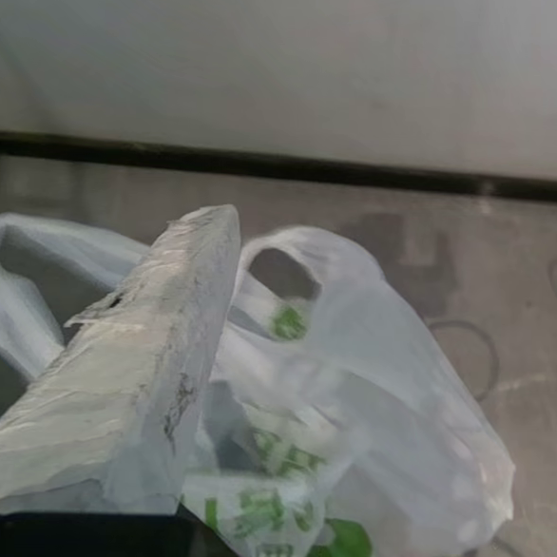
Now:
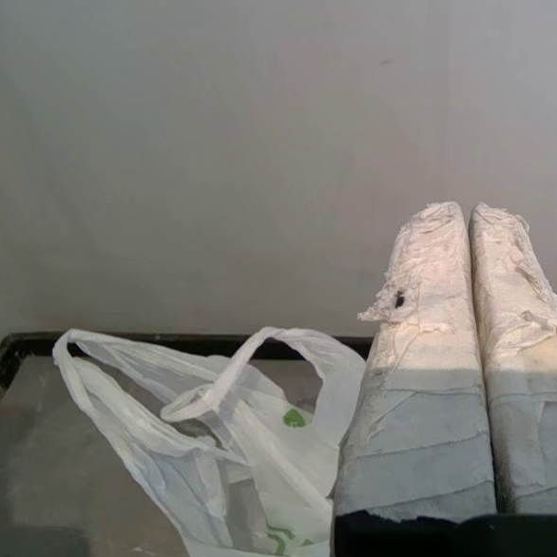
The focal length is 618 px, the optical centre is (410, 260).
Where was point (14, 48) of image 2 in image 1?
out of view
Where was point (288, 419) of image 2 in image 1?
[279, 322]
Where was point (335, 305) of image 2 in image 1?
[346, 130]
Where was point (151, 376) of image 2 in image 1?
[112, 268]
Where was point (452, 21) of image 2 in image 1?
out of view
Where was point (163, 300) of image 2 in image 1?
[140, 111]
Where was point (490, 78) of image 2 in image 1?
out of view
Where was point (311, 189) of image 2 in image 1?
out of view
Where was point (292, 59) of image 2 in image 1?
out of view
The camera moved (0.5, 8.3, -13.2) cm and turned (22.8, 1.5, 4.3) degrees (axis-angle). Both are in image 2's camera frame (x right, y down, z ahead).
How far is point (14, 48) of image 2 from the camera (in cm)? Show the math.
Match in image 1: out of view, so can't triangulate
Depth by eye ~ 58.9 cm
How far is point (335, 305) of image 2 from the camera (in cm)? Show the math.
Match in image 1: (346, 130)
Lens distortion: small
Without the rotation = (346, 130) rotated by (-22.8, -1.5, -4.3) degrees = (329, 385)
Disparity in y = 385 - 305 = 80 px
Pixels from centre = 385 - 260 = 125 px
Depth = (focal length * move down - pixels from centre * move ahead) / disparity = (618 * 8.3 - 125 * (-13.2)) / 80 = (5129.4 - (-1650)) / 80 = 6779.4 / 80 = 84.7 cm
